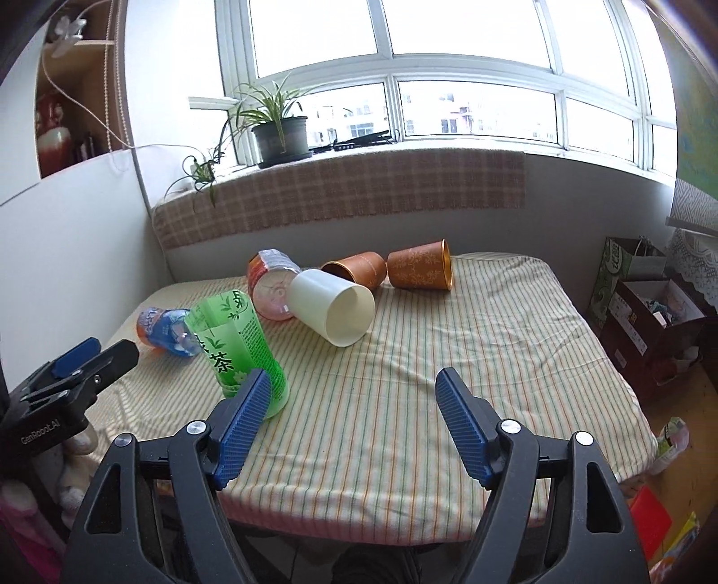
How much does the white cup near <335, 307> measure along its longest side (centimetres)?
10.8 cm

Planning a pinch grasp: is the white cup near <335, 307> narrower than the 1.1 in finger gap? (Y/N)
N

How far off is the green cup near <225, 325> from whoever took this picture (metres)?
0.186 m

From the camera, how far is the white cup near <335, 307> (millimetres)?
302 mm

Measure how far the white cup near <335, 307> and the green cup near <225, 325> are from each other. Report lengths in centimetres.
13.7 cm

